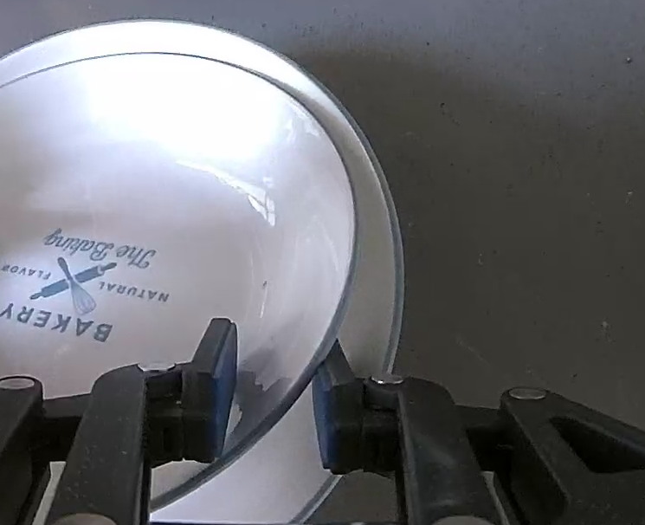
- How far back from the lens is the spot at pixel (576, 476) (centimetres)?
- Roughly 6.9 cm.
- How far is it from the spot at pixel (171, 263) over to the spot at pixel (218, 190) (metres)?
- The distance is about 0.026 m.
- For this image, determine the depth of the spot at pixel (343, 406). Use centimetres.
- 10.0 cm or so.
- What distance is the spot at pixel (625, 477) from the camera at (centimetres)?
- About 6.8 cm from the camera.
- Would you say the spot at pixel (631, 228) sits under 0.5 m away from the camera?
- Yes
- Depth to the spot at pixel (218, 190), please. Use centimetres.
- The camera is 18.8 cm from the spot at pixel (218, 190).
